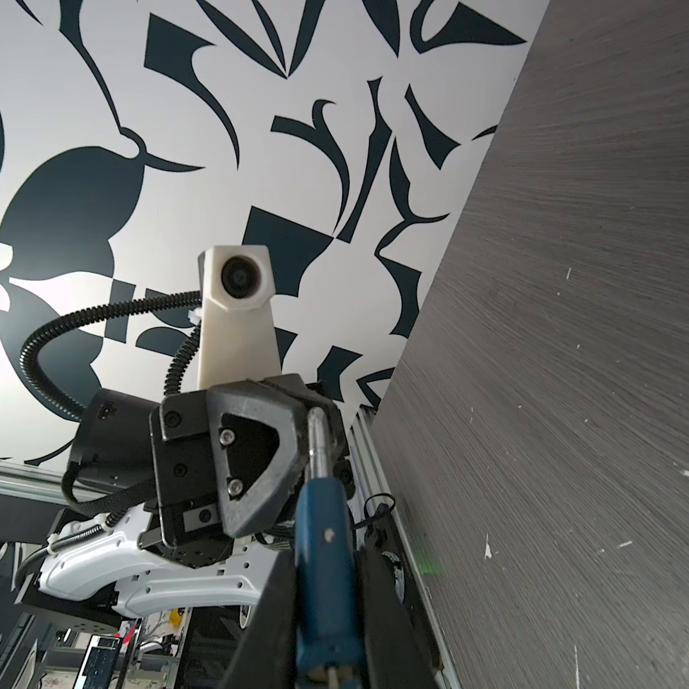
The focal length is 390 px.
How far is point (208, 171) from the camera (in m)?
0.55
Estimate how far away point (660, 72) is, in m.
0.31
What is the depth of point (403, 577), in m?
0.08
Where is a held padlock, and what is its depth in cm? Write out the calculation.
Pixel: (322, 514)
Opposite edges: (294, 549), (353, 548)
Size in the image = √((353 − 294)² + (549 − 548)²) = 59 px
Real size ≈ 1.3 cm
Distance = focal length × real size ÷ size in the image = 390 × 1.3 ÷ 59 = 8.6 cm
